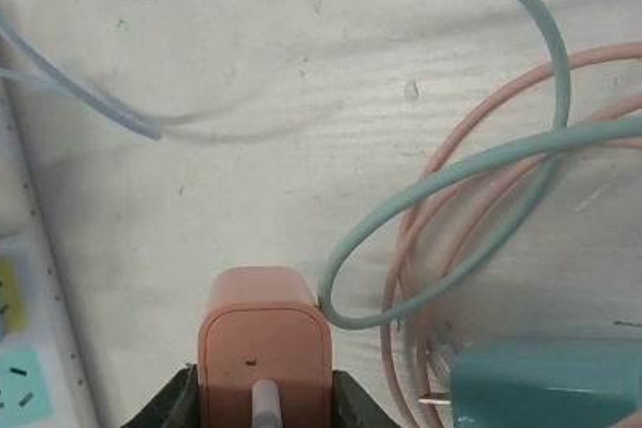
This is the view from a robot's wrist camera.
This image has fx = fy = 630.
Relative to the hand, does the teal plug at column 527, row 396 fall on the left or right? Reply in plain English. With respect to the fingers, the teal plug at column 527, row 396 is located on the right.
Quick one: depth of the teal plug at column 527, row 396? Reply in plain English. The range from the camera to the teal plug at column 527, row 396 is 0.144 m.
